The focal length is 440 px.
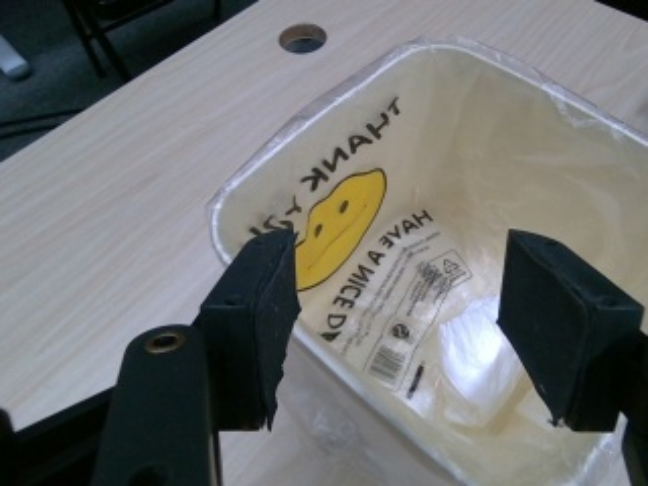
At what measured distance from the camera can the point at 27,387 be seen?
295 millimetres

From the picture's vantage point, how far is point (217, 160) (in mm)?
379

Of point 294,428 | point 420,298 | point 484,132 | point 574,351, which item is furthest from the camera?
point 420,298

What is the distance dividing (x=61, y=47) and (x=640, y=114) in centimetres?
164.3

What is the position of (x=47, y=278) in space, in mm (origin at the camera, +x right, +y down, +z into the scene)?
(-198, 26, 335)

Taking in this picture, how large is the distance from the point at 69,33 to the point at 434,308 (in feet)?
5.489

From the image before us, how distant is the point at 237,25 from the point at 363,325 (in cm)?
36.0

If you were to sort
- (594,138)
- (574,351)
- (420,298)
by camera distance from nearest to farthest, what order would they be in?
1. (574,351)
2. (594,138)
3. (420,298)

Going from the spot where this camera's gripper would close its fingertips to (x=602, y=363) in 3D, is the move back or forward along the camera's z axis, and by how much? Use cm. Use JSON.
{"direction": "back", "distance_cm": 4.1}

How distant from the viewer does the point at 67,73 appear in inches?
55.19

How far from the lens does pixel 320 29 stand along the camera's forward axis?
461 mm

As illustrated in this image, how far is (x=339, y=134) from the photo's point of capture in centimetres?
21.4

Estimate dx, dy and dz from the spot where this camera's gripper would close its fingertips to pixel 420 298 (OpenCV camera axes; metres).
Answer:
(0.045, 0.030, 0.181)

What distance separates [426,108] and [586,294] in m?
0.190

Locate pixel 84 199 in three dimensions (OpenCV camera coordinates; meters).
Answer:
(-0.191, -0.035, 0.369)

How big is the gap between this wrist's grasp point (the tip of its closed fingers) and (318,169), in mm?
116

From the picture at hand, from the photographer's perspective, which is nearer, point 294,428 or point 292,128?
point 292,128

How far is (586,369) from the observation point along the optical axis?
7.1cm

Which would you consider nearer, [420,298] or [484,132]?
[484,132]

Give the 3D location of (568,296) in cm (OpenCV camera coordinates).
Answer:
(4.4, 1.0, 7.5)

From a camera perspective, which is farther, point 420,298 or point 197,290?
point 197,290

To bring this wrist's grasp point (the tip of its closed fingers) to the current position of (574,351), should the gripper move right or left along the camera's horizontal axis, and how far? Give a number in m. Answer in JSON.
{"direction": "right", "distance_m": 0.024}

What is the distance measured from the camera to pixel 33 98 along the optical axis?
1.359 m

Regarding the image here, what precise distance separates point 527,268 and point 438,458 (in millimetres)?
67

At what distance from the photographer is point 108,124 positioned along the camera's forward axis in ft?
1.350

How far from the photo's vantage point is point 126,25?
1.471 m

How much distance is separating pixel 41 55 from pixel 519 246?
1743 mm
